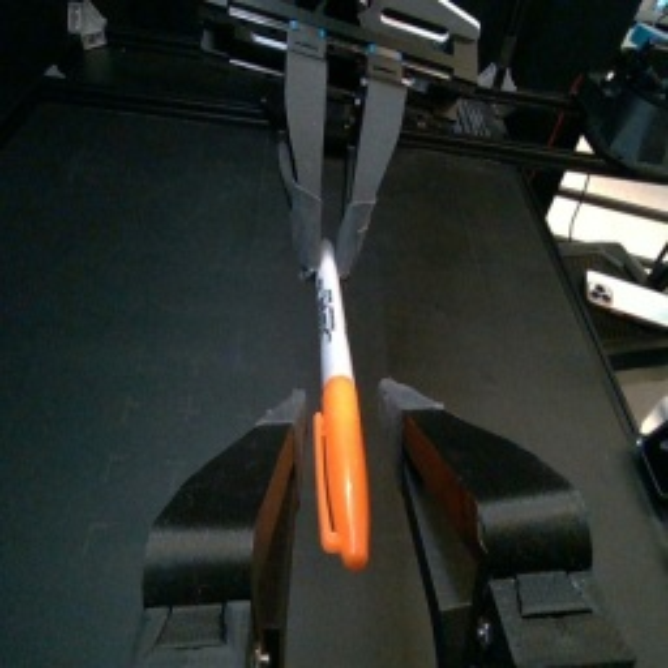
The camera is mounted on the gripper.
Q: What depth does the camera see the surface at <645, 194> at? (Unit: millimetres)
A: 1488 mm
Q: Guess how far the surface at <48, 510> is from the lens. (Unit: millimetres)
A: 298 mm
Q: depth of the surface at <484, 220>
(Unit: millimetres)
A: 565 mm
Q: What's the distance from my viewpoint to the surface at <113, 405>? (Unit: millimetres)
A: 348 mm
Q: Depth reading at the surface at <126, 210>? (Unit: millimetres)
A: 481 mm
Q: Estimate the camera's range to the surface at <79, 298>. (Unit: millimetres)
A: 404 mm
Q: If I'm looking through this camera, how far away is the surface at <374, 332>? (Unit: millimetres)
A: 429 mm
